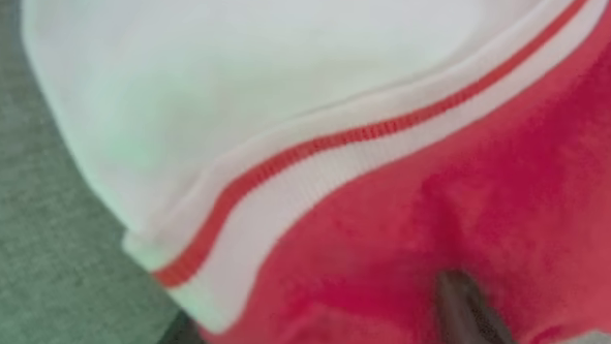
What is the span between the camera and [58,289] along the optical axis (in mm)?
104

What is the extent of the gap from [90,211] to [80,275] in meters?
0.013

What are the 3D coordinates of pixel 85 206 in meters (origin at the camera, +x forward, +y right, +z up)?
(0.104, -0.043, -0.007)

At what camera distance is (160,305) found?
110 millimetres

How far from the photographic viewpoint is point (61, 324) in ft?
0.344

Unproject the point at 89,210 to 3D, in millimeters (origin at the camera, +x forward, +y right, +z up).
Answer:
(104, -42, -8)

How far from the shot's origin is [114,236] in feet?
0.347

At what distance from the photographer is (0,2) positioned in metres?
0.097

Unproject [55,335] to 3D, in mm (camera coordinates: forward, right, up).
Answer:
(105, -50, -33)

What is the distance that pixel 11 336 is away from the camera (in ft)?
0.337

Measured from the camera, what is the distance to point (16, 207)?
101mm

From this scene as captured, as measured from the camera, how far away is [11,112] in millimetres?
99

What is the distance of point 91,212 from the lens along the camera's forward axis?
10.4 centimetres
